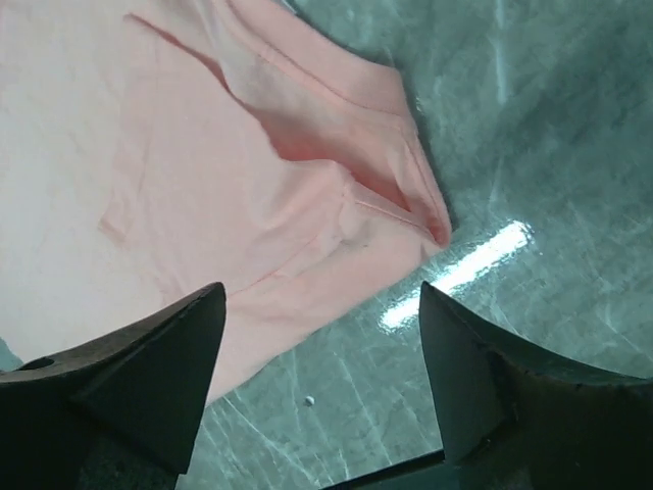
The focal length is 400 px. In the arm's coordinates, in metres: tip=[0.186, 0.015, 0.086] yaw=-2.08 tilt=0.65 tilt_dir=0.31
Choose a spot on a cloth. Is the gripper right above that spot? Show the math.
Cloth: pixel (196, 143)
Going straight down, the gripper lands at: (387, 230)
Error right in the image ~ -0.138 m
Error up in the image ~ 0.027 m
Image right, in the arm's axes = (cos(yaw), sin(yaw)) = (cos(-2.08), sin(-2.08)) = (-0.487, -0.873)
Image up, in the arm's axes = (-sin(yaw), cos(yaw)) = (0.873, -0.487)
Move = error right * image right + error up * image up = -0.138 * (-0.487, -0.873) + 0.027 * (0.873, -0.487) = (0.091, 0.107) m
Goal = tip + move = (0.186, 0.015) + (0.091, 0.107) = (0.277, 0.122) m
Distance to move = sqrt(0.091**2 + 0.107**2) = 0.140 m
Lined up (within 0.02 m)? 0.140 >= 0.02, so no
